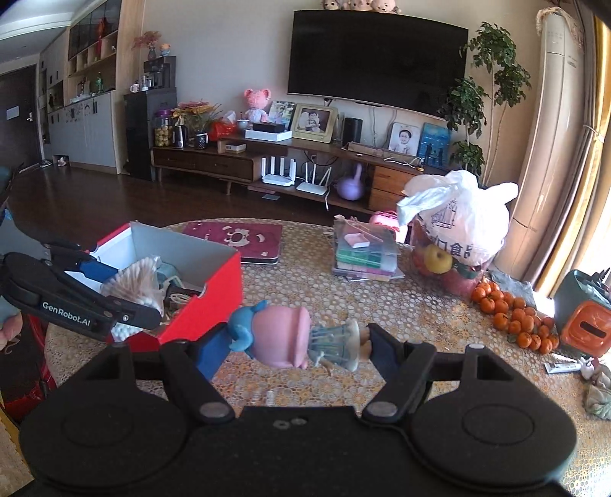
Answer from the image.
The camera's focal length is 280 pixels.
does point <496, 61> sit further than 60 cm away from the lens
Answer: Yes
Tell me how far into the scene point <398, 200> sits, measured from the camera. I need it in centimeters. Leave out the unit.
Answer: 162.3
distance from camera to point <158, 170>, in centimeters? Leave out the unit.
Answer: 240.4
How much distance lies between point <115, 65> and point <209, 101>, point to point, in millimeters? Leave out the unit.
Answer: 1424
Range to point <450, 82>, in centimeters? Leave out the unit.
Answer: 133.4
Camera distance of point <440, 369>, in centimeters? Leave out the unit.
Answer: 8.2
